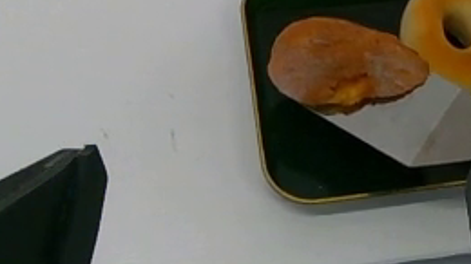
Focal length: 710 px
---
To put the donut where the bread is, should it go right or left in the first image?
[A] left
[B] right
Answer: [A]
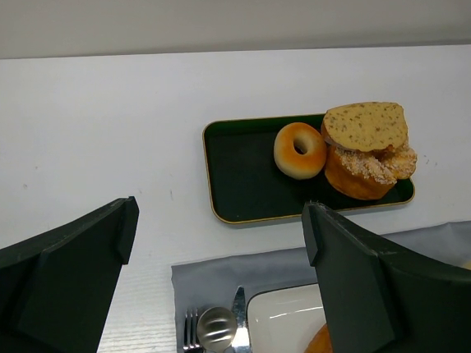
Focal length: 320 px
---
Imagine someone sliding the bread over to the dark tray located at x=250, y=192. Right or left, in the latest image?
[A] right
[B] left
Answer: [B]
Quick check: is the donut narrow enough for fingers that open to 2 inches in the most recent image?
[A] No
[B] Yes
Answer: [A]
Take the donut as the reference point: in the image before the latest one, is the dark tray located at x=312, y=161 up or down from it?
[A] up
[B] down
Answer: [B]
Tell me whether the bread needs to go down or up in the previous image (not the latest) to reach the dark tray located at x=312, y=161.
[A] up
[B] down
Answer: [B]
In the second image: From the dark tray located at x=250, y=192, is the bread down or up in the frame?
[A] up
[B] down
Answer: [A]
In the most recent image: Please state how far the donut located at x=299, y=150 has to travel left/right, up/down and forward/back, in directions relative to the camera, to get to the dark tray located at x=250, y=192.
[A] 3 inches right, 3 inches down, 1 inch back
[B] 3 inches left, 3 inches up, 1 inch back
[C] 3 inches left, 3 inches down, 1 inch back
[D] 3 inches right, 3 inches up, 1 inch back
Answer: [C]
